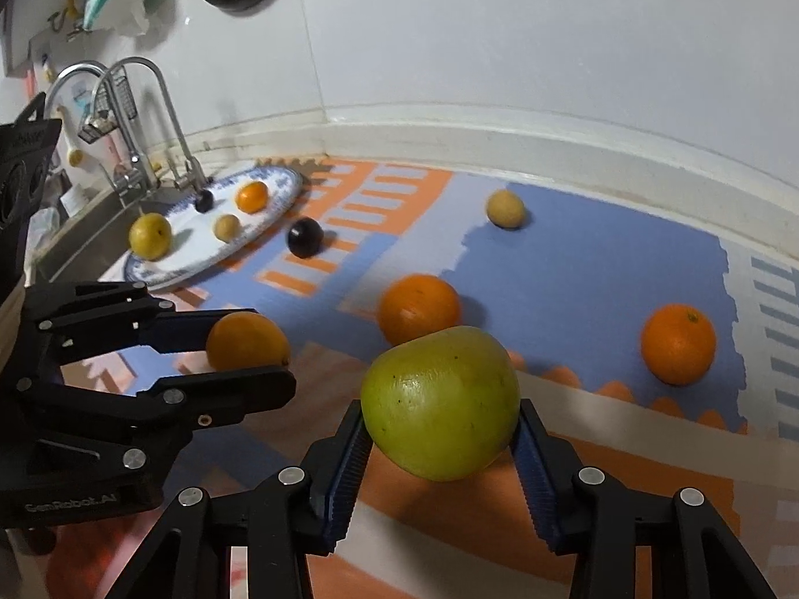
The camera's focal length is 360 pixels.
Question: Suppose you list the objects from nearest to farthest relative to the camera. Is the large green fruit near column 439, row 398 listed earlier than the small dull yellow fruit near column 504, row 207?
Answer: yes

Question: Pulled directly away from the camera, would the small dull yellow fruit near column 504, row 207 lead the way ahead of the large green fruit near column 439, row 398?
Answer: yes

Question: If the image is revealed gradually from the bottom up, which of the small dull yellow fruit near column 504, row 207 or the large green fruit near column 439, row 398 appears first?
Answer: the large green fruit

